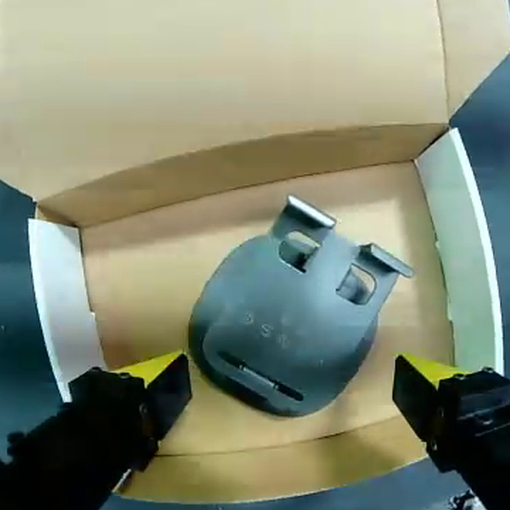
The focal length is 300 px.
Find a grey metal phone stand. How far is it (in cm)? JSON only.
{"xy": [285, 313], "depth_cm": 11.8}
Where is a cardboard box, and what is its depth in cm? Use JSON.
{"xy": [182, 77], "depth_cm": 8.5}
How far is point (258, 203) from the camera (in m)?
0.14
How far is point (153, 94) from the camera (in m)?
0.09
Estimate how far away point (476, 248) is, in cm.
10.8
